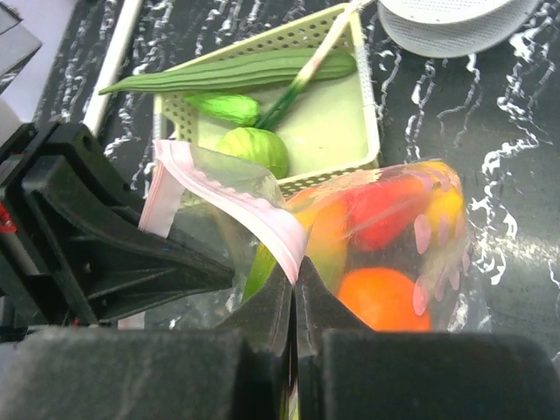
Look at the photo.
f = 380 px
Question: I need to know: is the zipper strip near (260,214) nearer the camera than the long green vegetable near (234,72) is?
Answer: yes

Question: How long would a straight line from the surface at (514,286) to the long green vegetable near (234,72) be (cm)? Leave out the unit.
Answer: 42.3

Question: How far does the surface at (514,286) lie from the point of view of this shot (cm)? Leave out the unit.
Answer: 38.0

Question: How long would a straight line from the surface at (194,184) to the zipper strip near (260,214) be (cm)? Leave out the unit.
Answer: 3.5

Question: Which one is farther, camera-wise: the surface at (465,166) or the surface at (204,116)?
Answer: surface at (204,116)

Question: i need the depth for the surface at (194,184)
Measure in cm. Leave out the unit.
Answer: 15.4

